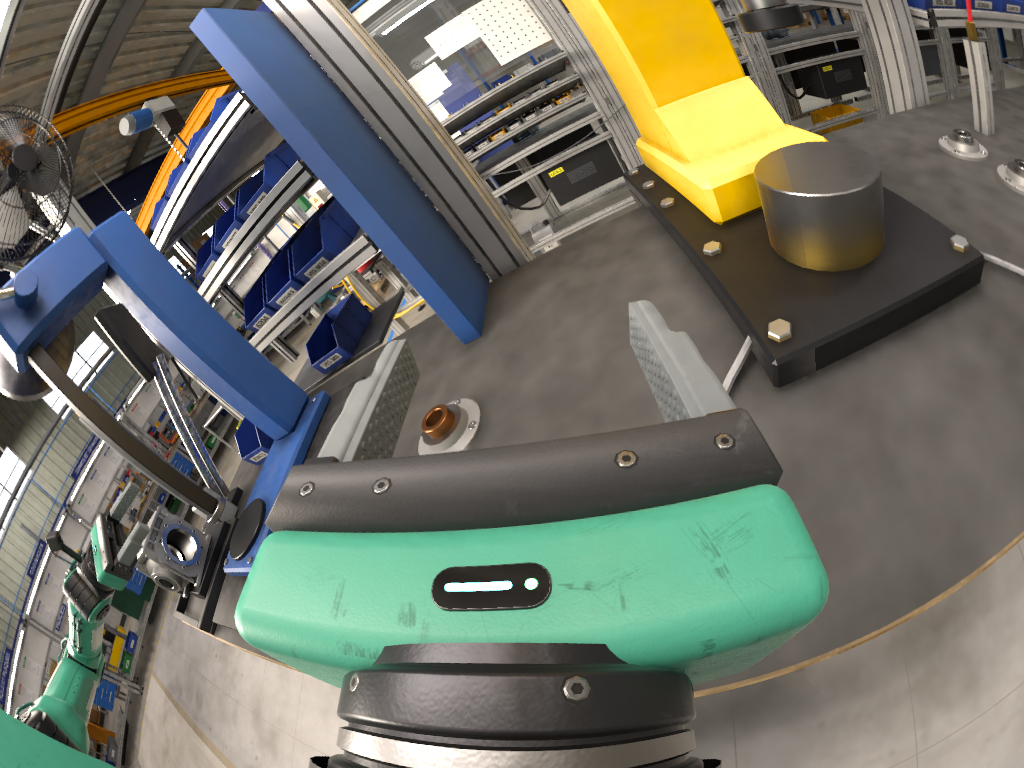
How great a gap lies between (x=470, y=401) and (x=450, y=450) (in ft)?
0.269

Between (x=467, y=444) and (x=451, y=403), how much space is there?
99 mm

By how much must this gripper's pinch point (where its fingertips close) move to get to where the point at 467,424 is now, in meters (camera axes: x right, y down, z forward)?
(-0.063, 0.074, 0.354)

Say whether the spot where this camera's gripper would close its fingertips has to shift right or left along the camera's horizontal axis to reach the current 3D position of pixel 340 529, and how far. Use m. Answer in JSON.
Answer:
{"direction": "left", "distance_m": 0.038}

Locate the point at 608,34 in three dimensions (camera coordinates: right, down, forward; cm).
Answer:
(14.3, -51.7, 39.4)

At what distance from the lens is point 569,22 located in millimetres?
1553

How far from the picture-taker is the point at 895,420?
0.210m

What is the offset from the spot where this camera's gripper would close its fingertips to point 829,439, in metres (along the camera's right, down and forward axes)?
(0.263, 0.066, 0.082)

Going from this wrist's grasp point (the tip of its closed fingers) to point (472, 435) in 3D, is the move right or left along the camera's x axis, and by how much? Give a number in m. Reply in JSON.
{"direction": "left", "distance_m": 0.054}

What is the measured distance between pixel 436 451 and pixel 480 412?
0.081m

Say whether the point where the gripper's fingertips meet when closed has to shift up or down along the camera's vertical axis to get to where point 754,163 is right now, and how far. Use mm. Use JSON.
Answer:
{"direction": "up", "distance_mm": 261}

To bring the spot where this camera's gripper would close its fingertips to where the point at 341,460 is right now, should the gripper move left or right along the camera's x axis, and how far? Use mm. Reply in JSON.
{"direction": "left", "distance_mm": 53}

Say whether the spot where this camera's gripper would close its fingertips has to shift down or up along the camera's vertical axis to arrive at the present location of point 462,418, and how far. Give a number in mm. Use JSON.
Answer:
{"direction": "down", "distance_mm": 65}

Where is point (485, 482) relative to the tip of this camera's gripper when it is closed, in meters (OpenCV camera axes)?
(-0.008, 0.038, -0.090)

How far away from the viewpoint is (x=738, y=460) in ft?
0.210

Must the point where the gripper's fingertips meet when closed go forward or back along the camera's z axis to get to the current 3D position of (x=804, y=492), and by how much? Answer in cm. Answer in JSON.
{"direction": "forward", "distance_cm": 7.2}

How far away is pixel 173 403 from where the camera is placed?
0.783 meters

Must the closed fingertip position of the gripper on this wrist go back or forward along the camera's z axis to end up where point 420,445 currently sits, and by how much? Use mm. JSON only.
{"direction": "forward", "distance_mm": 385}

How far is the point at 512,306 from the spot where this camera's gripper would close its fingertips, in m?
0.533

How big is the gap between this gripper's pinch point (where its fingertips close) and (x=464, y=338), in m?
0.522
